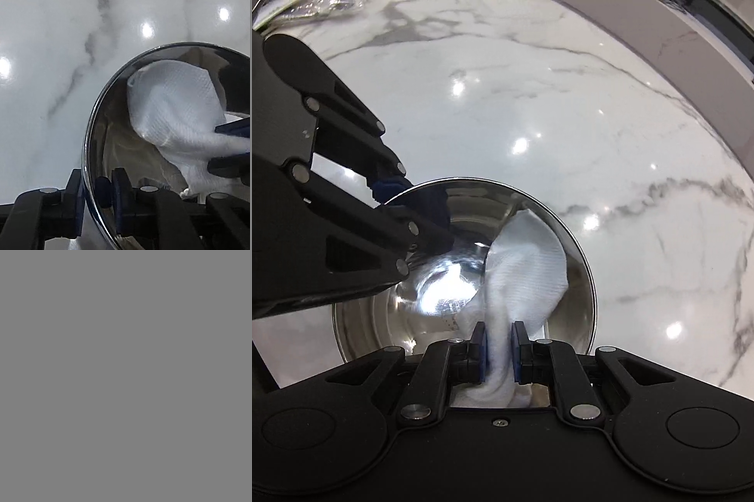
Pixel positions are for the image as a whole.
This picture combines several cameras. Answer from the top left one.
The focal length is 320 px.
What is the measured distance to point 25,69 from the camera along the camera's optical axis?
8.67 inches

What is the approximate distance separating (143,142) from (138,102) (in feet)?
0.08

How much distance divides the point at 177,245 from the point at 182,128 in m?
0.11

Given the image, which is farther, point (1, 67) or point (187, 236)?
point (1, 67)

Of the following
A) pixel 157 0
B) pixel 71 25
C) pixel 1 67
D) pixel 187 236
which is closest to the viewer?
pixel 187 236

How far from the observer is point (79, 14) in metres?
0.25

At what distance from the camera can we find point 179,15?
274 millimetres

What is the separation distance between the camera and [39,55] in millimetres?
227

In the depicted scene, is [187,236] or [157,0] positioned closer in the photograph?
[187,236]

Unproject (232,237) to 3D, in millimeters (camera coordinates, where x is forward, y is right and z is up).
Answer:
(76, 28, -29)

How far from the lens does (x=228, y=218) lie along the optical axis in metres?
0.08

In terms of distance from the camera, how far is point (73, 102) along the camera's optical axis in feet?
0.71

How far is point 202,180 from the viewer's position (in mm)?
178

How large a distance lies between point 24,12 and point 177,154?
6.50 inches

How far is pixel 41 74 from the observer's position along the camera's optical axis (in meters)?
0.22

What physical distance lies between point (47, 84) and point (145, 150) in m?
0.09

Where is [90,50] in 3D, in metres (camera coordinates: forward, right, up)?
(0.238, -0.026, 0.056)

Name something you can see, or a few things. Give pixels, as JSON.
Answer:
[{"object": "bowl", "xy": [94, 115]}]
